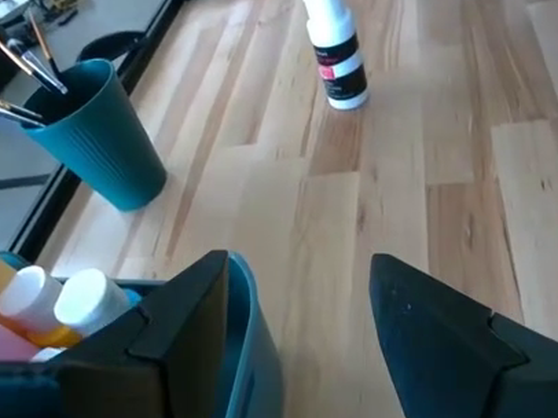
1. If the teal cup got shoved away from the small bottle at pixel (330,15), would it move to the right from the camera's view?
no
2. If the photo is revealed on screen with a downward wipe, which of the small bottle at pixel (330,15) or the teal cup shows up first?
the small bottle
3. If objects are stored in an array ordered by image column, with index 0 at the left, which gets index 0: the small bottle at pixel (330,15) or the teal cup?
the teal cup
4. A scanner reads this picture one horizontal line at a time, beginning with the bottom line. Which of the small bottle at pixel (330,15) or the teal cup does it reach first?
the teal cup
